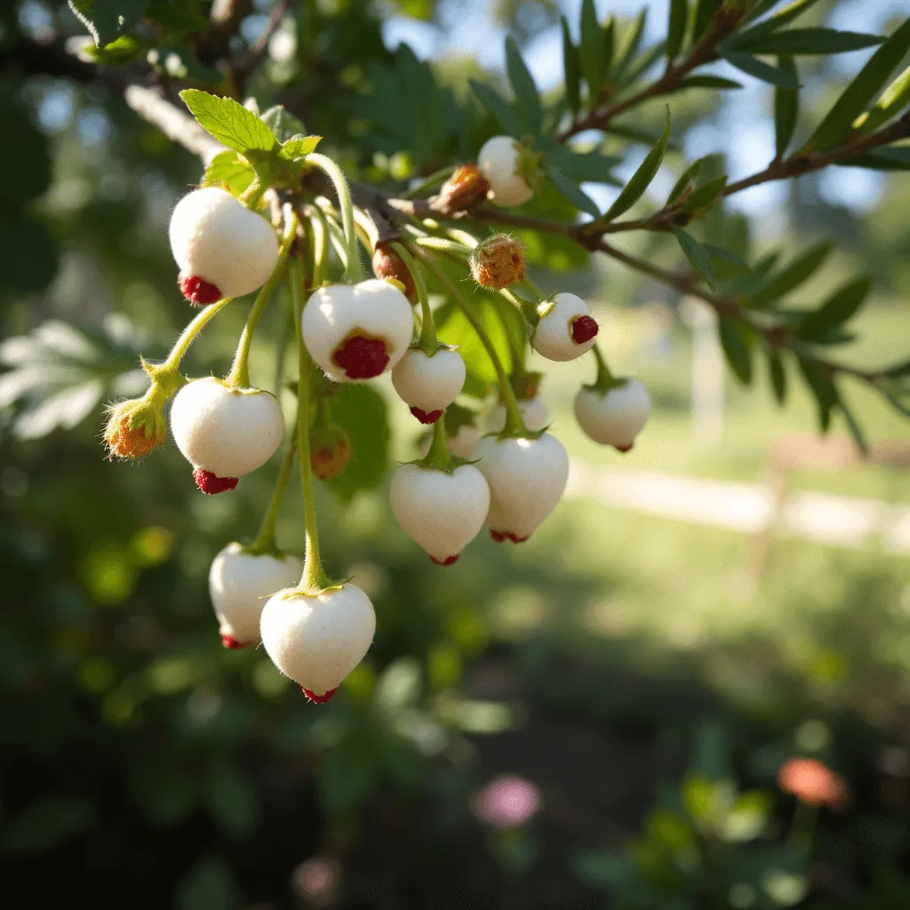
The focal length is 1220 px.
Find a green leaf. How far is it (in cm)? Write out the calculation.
Pixel: (808, 41)
Edge pixels: (737, 44), (882, 39)
Span in the image = √((882 - 737)² + (44 - 39)²) = 145 px
Physical span ≈ 2.3 cm
Depth = focal length · physical span / span in the image = 1220 · 2.3 / 145 = 19.4 cm
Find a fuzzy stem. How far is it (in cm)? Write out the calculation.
Pixel: (491, 351)
Edge pixels: (419, 250), (526, 435)
Span in the image = √((526 - 419)² + (435 - 250)²) = 214 px
Physical span ≈ 3.2 cm
Depth = focal length · physical span / span in the image = 1220 · 3.2 / 214 = 18.2 cm
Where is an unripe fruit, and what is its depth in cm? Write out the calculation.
Pixel: (225, 430)
Edge pixels: (171, 413), (276, 448)
Span in the image = √((276 - 171)² + (448 - 413)²) = 111 px
Physical span ≈ 1.5 cm
Depth = focal length · physical span / span in the image = 1220 · 1.5 / 111 = 16.5 cm
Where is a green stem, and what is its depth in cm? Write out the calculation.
Pixel: (312, 551)
Edge pixels: (296, 259), (315, 594)
Span in the image = √((315 - 296)² + (594 - 259)²) = 336 px
Physical span ≈ 4.6 cm
Depth = focal length · physical span / span in the image = 1220 · 4.6 / 336 = 16.7 cm
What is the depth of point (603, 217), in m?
0.179
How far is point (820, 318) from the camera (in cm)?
23.2
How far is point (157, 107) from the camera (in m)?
0.202
